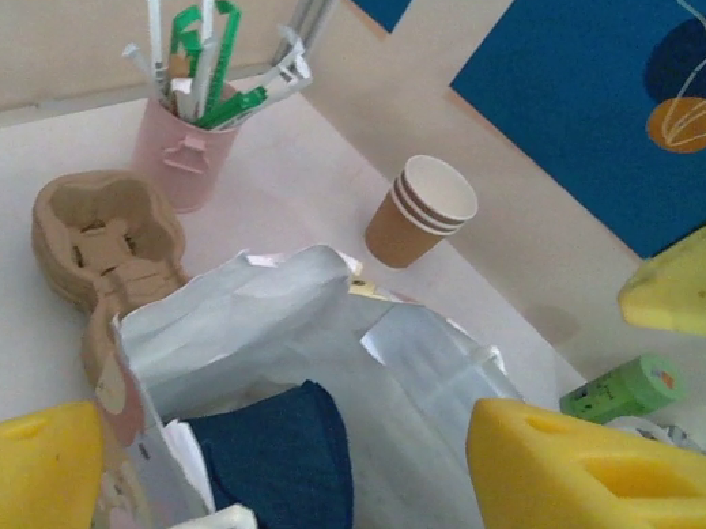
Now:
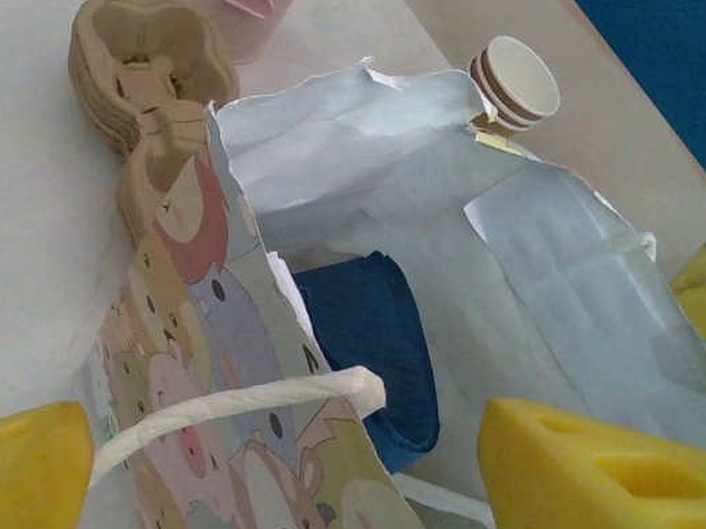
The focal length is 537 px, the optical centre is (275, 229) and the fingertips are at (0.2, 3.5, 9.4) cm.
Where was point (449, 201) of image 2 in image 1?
[352, 334]
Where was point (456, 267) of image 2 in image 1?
[370, 387]
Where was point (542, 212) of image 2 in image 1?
[417, 339]
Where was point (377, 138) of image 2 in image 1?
[273, 298]
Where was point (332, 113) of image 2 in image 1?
[228, 290]
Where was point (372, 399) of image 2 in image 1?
out of view
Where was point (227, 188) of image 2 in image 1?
[133, 377]
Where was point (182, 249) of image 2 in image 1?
[116, 419]
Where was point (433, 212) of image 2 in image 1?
[343, 343]
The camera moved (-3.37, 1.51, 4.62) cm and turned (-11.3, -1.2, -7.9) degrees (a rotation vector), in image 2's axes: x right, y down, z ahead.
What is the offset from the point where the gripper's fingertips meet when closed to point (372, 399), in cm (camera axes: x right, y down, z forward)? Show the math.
Same point in image 1: out of view, so can't triangulate
Depth by eye ≈ 10.5 cm
Right of the camera = (x − centre x) × depth ÷ focal length = (372 − 275) × 10.5 ÷ 537 = 1.9 cm
Down from the camera = (y − centre y) × depth ÷ focal length = (399 − 229) × 10.5 ÷ 537 = 3.3 cm
From the fingertips = (right, down, depth) − fingertips = (1.9, 3.3, 10.5) − (0.2, 3.5, 9.4) = (1.7, -0.2, 1.1) cm
Would closing now pinch that exact spot? maybe
